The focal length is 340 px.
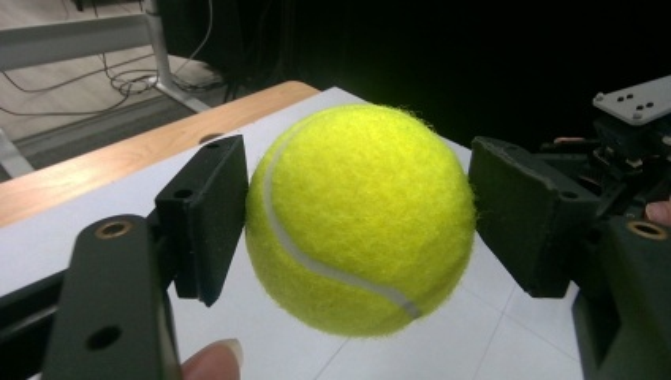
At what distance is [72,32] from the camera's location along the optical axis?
1436mm

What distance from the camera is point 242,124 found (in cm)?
53.6

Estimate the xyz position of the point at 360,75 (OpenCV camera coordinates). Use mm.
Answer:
(104, -488, 1455)

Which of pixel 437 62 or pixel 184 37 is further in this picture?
pixel 184 37

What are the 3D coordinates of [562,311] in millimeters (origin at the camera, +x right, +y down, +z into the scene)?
(215, 114, 322)

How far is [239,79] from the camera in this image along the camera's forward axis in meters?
1.929

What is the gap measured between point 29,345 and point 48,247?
0.985ft

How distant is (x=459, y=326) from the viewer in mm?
296

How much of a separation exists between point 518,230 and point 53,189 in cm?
46.9

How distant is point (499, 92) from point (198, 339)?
990 mm

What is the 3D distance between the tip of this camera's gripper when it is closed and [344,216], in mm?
41

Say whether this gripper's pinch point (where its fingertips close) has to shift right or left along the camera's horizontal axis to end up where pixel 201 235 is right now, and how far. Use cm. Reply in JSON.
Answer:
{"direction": "left", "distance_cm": 3.3}

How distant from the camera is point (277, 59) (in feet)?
5.304

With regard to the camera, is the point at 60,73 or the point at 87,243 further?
the point at 60,73

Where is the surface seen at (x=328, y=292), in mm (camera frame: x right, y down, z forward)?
(-1, 21, 71)

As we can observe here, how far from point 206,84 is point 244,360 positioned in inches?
80.32

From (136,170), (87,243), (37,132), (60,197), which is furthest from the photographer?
(37,132)

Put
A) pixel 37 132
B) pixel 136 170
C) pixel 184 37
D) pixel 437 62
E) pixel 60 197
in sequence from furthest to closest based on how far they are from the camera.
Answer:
pixel 184 37 > pixel 37 132 > pixel 437 62 > pixel 136 170 > pixel 60 197

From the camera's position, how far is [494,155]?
9.0 centimetres

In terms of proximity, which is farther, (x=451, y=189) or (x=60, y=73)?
(x=60, y=73)

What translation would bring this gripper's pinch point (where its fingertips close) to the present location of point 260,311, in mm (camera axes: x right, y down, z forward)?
(-66, 103, 172)

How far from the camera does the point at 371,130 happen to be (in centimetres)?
7.5

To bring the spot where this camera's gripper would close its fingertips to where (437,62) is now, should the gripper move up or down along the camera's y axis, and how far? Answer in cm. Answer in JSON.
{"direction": "up", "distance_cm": 41.2}

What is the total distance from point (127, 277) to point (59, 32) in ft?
6.089

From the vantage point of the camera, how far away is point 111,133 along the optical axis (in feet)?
5.169

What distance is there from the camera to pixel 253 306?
28.2 centimetres

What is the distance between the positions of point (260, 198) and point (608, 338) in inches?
2.95
